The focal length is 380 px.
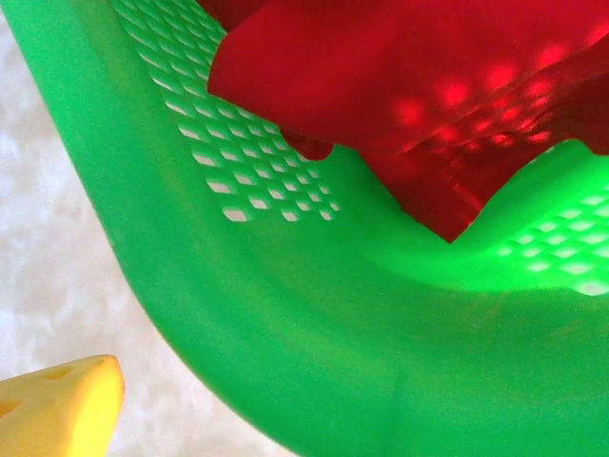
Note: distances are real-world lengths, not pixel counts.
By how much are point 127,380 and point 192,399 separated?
37 millimetres

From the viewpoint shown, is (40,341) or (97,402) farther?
(40,341)

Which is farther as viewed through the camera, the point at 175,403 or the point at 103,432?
the point at 175,403

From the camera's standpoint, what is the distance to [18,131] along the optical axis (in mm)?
214

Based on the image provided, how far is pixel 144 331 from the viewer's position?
179 millimetres

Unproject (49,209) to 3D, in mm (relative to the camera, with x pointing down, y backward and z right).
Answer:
(-12, -203, -140)

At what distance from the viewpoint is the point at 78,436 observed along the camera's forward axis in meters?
0.08

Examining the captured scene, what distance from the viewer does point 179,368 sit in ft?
0.56

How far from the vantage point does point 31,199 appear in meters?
0.21

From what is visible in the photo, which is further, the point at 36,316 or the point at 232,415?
the point at 36,316

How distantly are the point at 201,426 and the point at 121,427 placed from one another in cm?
4.5

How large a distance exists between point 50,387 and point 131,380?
0.393 feet

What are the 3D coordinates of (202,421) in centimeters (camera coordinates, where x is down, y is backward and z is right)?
(8.5, -16.7, -4.6)

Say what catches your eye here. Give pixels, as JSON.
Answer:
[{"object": "red cloth", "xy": [428, 96]}]

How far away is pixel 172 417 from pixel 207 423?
19 mm

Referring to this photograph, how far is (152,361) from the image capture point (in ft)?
0.58

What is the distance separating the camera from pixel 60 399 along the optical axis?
71 millimetres

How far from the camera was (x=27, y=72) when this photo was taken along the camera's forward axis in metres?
0.21
